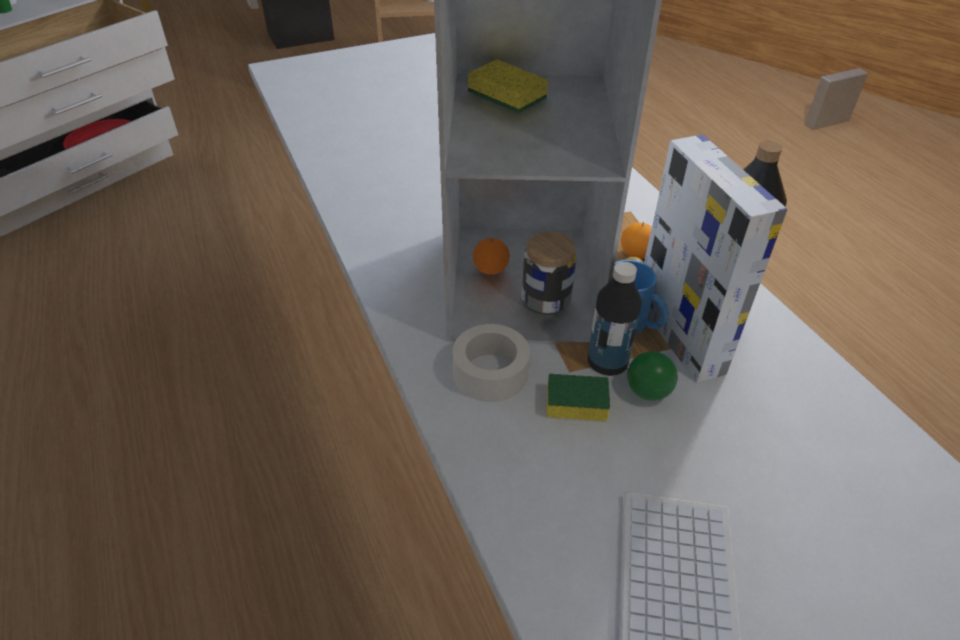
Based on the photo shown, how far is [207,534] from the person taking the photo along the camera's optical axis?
1.537 m

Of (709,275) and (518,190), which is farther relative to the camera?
(518,190)

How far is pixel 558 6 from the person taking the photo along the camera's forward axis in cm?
104.3

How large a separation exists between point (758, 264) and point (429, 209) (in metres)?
0.666

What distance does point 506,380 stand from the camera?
100.4cm

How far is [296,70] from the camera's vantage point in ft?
5.967

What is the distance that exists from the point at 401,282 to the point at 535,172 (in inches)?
15.45

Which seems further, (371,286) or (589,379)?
(371,286)

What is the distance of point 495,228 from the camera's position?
1324 millimetres

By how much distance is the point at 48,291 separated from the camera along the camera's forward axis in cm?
210.4

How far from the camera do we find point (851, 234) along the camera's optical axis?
233.2 cm

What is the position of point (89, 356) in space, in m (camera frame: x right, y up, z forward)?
(-1.054, -0.099, 1.915)

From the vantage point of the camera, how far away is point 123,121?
2546mm

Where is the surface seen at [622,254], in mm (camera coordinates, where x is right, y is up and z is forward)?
(257, 118, 1279)

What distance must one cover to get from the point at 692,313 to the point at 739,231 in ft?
0.587

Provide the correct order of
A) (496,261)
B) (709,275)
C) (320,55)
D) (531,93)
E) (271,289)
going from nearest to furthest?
(709,275) → (531,93) → (496,261) → (320,55) → (271,289)

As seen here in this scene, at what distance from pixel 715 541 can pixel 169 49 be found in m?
3.414
